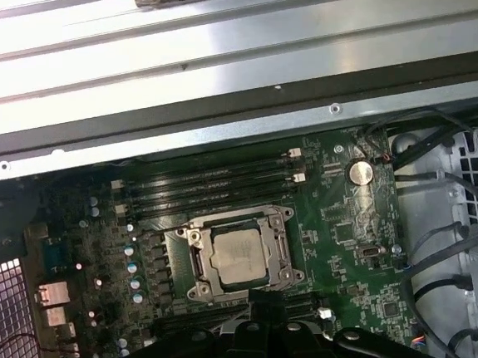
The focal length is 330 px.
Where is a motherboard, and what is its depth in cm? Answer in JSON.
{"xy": [157, 248], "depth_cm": 28.1}
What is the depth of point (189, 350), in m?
0.101
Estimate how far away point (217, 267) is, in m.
0.282
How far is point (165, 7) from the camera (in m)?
0.307
